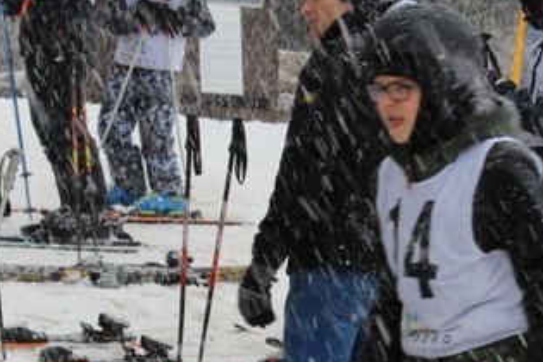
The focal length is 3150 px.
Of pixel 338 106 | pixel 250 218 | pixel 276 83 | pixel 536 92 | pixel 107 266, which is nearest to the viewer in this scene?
pixel 338 106

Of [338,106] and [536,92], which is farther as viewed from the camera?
[536,92]

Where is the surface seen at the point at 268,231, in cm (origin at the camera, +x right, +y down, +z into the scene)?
(-1, 16, 990)

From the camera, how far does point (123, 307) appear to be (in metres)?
19.5

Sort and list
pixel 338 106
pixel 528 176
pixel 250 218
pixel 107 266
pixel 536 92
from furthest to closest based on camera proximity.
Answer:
pixel 250 218 > pixel 107 266 > pixel 536 92 > pixel 338 106 > pixel 528 176

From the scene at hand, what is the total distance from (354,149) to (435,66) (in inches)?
93.0

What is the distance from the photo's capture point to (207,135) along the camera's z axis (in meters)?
31.0

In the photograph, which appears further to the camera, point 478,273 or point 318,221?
point 318,221

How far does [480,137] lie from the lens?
24.9ft

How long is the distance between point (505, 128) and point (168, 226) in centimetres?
1688

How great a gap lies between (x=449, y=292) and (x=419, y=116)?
1.41 feet

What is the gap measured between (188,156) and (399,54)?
8594 millimetres

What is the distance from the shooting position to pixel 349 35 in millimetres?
9814

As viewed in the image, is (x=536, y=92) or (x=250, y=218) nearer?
(x=536, y=92)

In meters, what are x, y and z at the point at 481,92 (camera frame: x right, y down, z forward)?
(0.51, -0.22, 7.68)

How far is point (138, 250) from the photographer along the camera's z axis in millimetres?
22246

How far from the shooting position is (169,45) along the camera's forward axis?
23606mm

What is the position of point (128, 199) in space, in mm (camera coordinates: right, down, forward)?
(-1120, 142, 24715)

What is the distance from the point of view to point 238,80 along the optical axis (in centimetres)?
4245

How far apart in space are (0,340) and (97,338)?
726 millimetres

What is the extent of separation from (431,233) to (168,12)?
15.7 metres

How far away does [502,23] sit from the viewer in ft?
194

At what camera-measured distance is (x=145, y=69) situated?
930 inches
